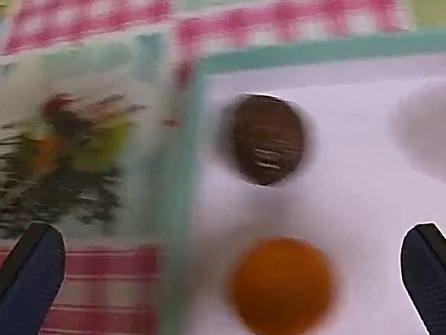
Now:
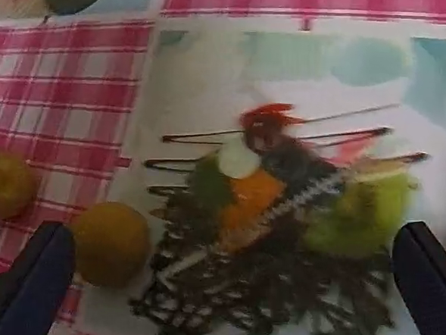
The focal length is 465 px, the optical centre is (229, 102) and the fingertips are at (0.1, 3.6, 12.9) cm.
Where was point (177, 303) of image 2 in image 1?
[11, 215]
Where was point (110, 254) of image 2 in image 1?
out of view
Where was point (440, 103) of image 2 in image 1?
[151, 72]
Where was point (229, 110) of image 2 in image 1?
[37, 103]
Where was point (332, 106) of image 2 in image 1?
[90, 88]
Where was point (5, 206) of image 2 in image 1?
out of view
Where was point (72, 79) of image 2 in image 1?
out of view
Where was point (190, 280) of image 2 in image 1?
[17, 201]
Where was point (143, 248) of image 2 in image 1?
out of view
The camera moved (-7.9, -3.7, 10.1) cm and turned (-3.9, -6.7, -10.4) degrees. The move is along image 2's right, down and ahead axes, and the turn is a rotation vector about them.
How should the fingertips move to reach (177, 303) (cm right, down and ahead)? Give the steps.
In image 1: (11, 215)
Lens distortion: large, but it has little effect on this depth
Without the rotation = (11, 215) rotated by (3.9, 6.7, 10.4) degrees = (63, 144)
Shift in y = 144 - 303 = -159 px
Pixels from centre = 144 - 102 = 42 px
Depth = (focal length * move down - pixels from centre * move ahead) / shift = (465 * (-3.7) - 42 * 10.1) / (-159) = (-1720.5 - 424.2) / (-159) = -2144.7 / (-159) = 13.5 cm
Right of the camera ~ -1.6 cm
Down from the camera ~ 6.3 cm
From the fingertips = (right, down, depth) - fingertips = (-1.6, 6.3, 13.5) - (0.1, 3.6, 12.9) = (-1.7, 2.7, 0.6) cm
If I closed now, would that point be between the fingertips? no
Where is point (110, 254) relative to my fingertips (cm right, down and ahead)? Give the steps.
In image 1: out of view, so can't triangulate
Depth by eye ~ 12.8 cm
Right of the camera ~ -3.5 cm
Down from the camera ~ 4.4 cm
From the fingertips = (right, down, depth) - fingertips = (-3.5, 4.4, 12.8) - (0.1, 3.6, 12.9) = (-3.6, 0.8, -0.1) cm
If I closed now, would that point be between the fingertips? maybe
